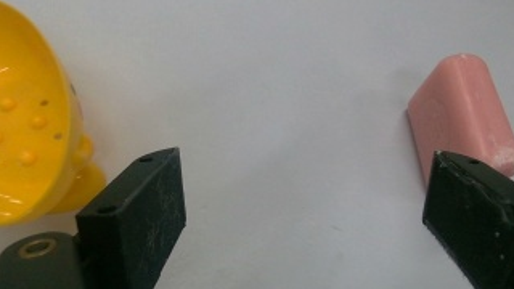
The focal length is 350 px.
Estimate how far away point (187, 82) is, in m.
0.233
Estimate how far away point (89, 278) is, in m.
0.072
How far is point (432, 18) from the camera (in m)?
0.288
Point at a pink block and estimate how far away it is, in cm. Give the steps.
Pixel: (456, 113)
Opposite edges: (414, 133), (502, 110)
Size in the image = √((502 - 414)² + (133 - 110)²) = 91 px
Actual size ≈ 5.3 cm
Distance from the camera = focal length · actual size / size in the image = 350 · 5.3 / 91 = 20.4 cm
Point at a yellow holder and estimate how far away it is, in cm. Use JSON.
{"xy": [21, 174], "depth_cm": 17.1}
